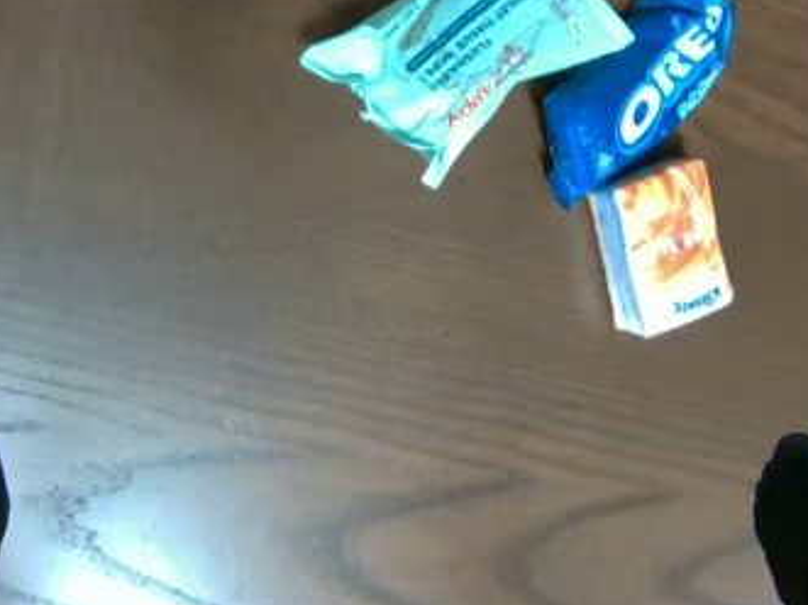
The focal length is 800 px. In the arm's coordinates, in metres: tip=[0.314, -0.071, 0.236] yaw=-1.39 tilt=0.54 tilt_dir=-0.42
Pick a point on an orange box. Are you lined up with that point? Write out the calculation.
Orange box: pixel (655, 220)
Where the gripper would land: (183, 268)
Offset right in the picture: about 0.206 m
Offset up in the picture: about 0.020 m
Picture right, in the arm's axes = (cos(yaw), sin(yaw)) = (cos(-1.39), sin(-1.39)) = (0.180, -0.984)
Picture up, in the arm's axes = (-sin(yaw), cos(yaw)) = (0.984, 0.180)
Move = offset right * picture right + offset up * picture up = 0.206 * (0.180, -0.984) + 0.020 * (0.984, 0.180) = (0.057, -0.199) m
New position = tip + move = (0.314, -0.071) + (0.057, -0.199) = (0.371, -0.270) m
Length of the move = sqrt(0.057^2 + (-0.199)^2) = 0.207 m
Lined up (within 0.02 m)? 0.207 >= 0.02, so no
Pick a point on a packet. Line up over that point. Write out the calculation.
Packet: pixel (504, 20)
Where the gripper would land: (183, 268)
Offset right in the picture: about 0.120 m
Offset up in the picture: about 0.102 m
Picture right, in the arm's axes = (cos(yaw), sin(yaw)) = (cos(-1.39), sin(-1.39)) = (0.180, -0.984)
Picture up, in the arm's axes = (-sin(yaw), cos(yaw)) = (0.984, 0.180)
Move = offset right * picture right + offset up * picture up = 0.120 * (0.180, -0.984) + 0.102 * (0.984, 0.180) = (0.122, -0.100) m
New position = tip + move = (0.314, -0.071) + (0.122, -0.100) = (0.436, -0.171) m
Length of the move = sqrt(0.122^2 + (-0.100)^2) = 0.158 m
Lined up to begin with (within 0.02 m)? 0.158 >= 0.02, so no
